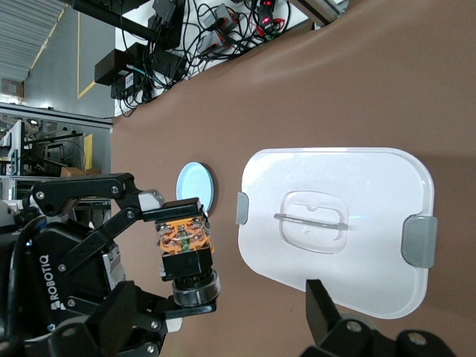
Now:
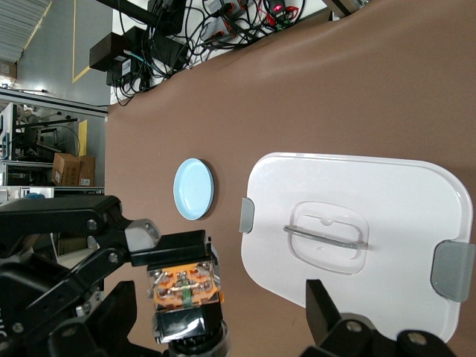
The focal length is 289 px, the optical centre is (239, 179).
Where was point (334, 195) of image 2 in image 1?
[317, 183]
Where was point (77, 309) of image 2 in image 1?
[104, 256]
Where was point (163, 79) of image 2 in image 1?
[164, 90]
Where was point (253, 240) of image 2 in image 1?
[249, 230]
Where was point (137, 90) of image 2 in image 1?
[139, 101]
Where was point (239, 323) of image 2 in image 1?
[242, 314]
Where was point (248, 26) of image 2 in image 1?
[240, 38]
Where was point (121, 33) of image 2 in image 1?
[124, 49]
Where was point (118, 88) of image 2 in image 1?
[122, 101]
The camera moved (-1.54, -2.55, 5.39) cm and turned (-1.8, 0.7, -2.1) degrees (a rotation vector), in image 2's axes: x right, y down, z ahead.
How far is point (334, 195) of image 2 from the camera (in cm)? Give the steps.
Match in image 1: (317, 183)
Lens distortion: small
Corrected for the turn = (317, 183) rotated by (1.8, -0.7, 2.1) degrees = (313, 177)
Parallax in x = 313 - 334 = -21 px
Pixels from centre = 313 - 239 = 74 px
Depth = (focal length * move right - pixels from centre * move ahead) / parallax = (289 * (-1.54) - 74 * 5.39) / (-21) = (-445.06 - 398.86) / (-21) = -843.92 / (-21) = 40.2 cm
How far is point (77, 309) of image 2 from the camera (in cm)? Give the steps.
Match in image 1: (104, 256)
Lens distortion: small
Corrected for the turn = (104, 256) rotated by (1.8, -0.7, 2.1) degrees = (98, 242)
Parallax in y = 242 - 309 = -67 px
Pixels from centre = 242 - 179 = 63 px
Depth = (focal length * move down - pixels from centre * move ahead) / parallax = (289 * (-2.55) - 63 * 5.39) / (-67) = (-736.95 - 339.57) / (-67) = -1076.52 / (-67) = 16.1 cm
